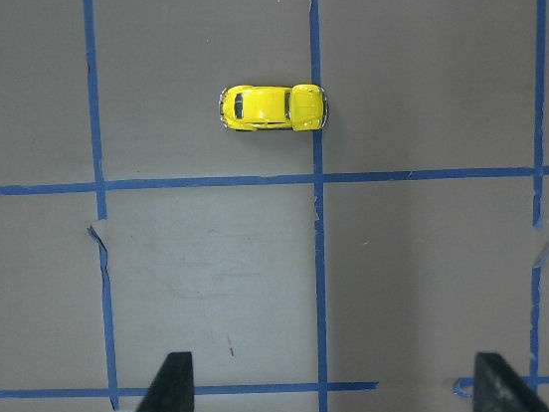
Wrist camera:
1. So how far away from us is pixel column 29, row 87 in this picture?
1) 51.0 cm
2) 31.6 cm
1
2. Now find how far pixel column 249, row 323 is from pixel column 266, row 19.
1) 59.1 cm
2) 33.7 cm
2
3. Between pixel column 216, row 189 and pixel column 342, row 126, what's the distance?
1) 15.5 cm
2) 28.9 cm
1
